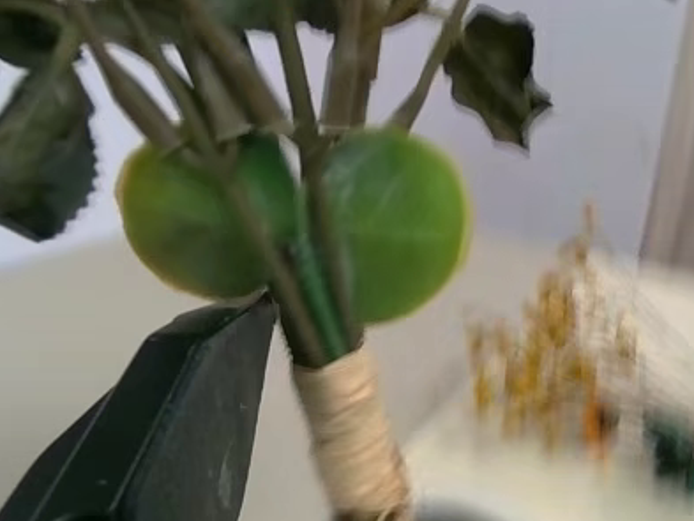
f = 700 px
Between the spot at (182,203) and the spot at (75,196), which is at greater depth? the spot at (75,196)
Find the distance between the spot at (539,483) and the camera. ~13.6 inches
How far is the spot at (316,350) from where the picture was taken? ~4.4 inches
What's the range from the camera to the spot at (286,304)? ~4.4 inches
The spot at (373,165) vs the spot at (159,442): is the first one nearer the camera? no
